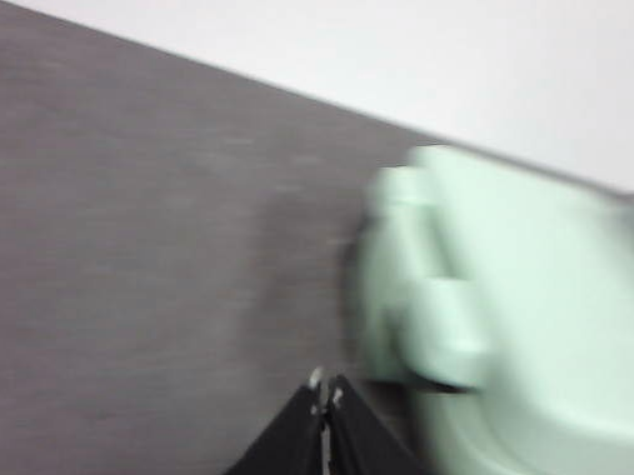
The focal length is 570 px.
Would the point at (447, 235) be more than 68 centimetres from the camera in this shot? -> Nope.
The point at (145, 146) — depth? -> Roughly 46 centimetres from the viewpoint.
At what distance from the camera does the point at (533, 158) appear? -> I'd estimate 77 centimetres.
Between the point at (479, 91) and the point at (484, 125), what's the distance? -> I get 5 centimetres.
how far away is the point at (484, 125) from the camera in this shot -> Approximately 75 centimetres.
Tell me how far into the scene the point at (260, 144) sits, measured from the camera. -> About 54 centimetres from the camera.
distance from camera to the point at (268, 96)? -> Looks like 66 centimetres.
